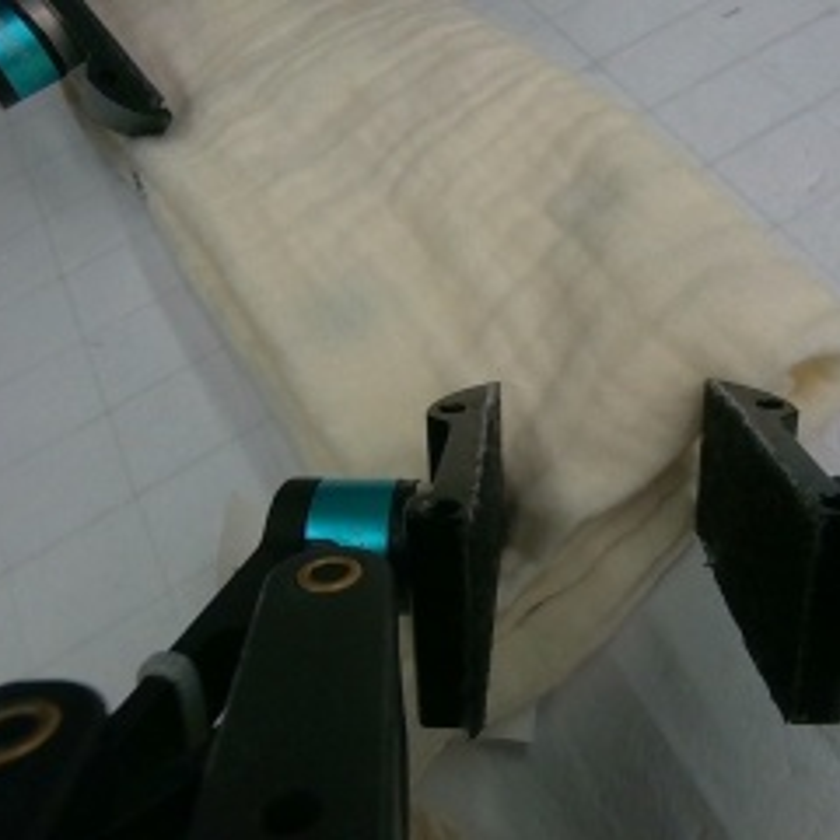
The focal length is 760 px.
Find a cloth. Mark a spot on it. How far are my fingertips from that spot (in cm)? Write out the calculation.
Where the fingertips would meet: at (584, 463), depth: about 11.2 cm
Cloth: at (439, 229), depth: about 13.2 cm
Ahead = object depth - fingertip depth = 13.2 - 11.2 = 2.0 cm
Right of the fingertips: about -2.4 cm
Down from the fingertips: about -3.9 cm
Distance = sqrt(ahead^2 + right^2 + down^2) = sqrt(2.0^2 + (-2.4)^2 + (-3.9)^2) = 5.0 cm
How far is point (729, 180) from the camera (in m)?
0.142
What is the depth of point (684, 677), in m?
0.102
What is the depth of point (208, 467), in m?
0.129
